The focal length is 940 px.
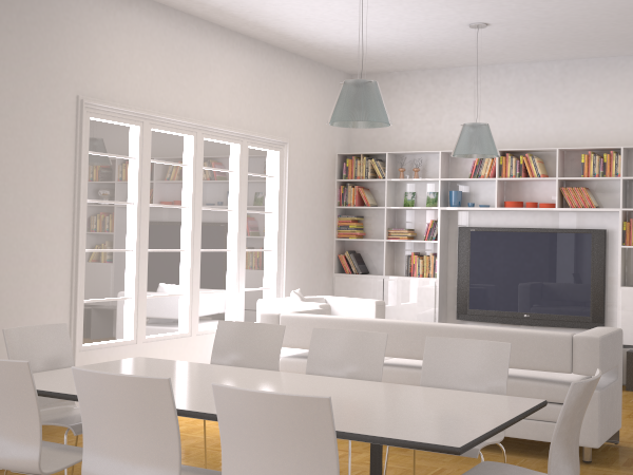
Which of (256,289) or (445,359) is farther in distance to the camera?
(256,289)

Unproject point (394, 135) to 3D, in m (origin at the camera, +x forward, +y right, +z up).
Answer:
(11.42, 0.95, 1.25)

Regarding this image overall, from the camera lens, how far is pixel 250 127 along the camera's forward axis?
9.63 metres

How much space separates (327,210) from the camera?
11198 mm

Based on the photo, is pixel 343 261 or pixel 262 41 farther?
pixel 343 261

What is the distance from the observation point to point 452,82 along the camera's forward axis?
36.3 ft

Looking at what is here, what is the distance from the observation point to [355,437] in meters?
3.53

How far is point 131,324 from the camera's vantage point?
807 cm

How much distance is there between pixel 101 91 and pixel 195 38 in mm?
1460

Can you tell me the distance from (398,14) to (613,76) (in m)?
3.05

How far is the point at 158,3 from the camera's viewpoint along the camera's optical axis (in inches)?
324

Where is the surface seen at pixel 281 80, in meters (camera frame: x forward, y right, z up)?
(10.15, -0.39, 1.71)

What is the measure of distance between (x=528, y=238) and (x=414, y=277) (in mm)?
1383

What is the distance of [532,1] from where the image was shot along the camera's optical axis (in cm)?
793

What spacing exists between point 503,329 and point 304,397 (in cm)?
359

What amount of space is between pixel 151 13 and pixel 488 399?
5.17m

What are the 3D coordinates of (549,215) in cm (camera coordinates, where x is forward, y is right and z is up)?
(1043, 258, 24)

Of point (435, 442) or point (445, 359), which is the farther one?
point (445, 359)

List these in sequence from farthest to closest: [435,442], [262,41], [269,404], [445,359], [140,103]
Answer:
1. [262,41]
2. [140,103]
3. [445,359]
4. [435,442]
5. [269,404]

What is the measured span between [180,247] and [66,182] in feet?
5.47

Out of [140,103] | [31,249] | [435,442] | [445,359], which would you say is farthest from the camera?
[140,103]

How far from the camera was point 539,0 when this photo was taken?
7.89m

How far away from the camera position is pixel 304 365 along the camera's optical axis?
283 inches
